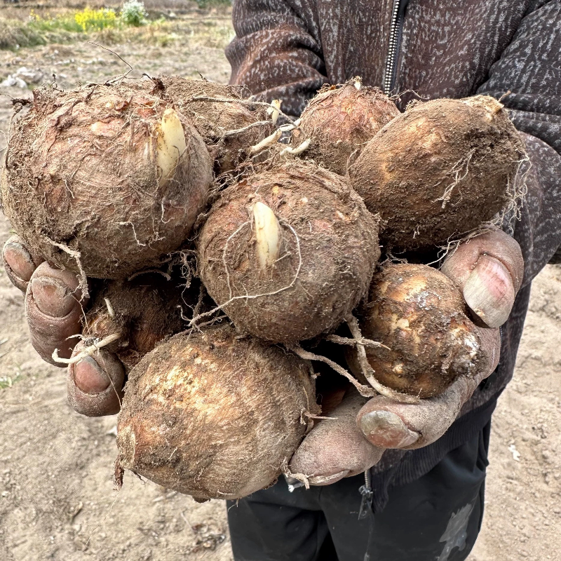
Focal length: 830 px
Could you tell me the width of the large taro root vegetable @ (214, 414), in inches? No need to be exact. 3
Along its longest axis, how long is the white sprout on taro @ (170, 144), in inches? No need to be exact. 1
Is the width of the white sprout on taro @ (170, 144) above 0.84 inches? Nope.
